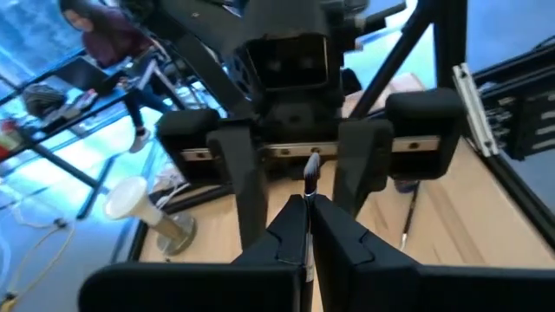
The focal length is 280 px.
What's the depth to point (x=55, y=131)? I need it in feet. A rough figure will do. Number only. 6
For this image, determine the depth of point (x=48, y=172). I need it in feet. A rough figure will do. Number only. 11
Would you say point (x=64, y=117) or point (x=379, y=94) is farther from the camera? point (x=64, y=117)
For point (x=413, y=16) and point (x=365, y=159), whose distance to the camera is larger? point (x=413, y=16)
